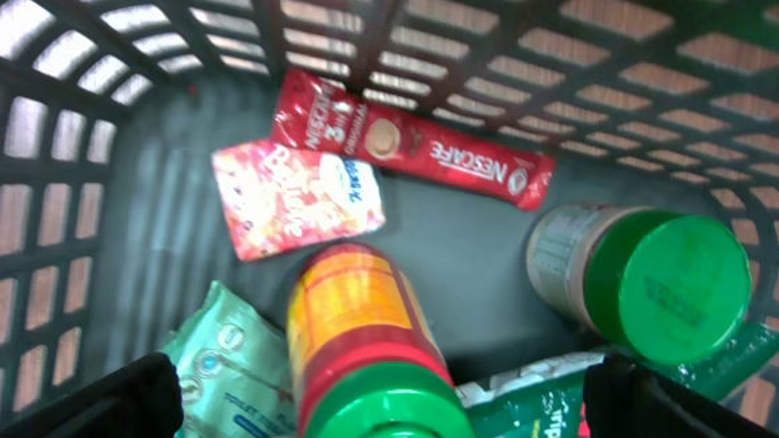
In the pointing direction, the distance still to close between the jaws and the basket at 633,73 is 7.3 cm.
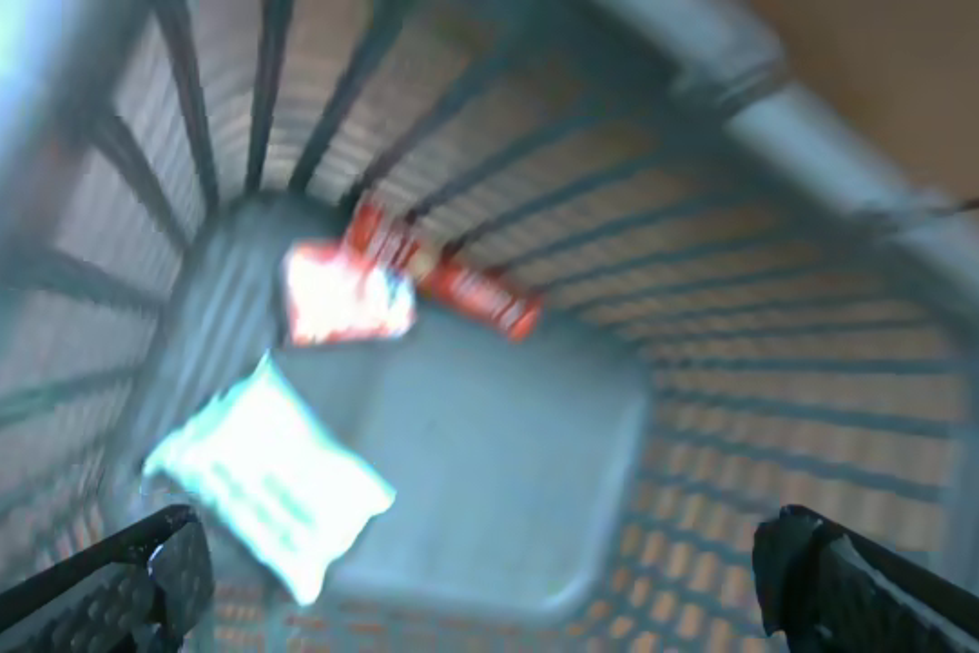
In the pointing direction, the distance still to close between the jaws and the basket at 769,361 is 26.8 cm.
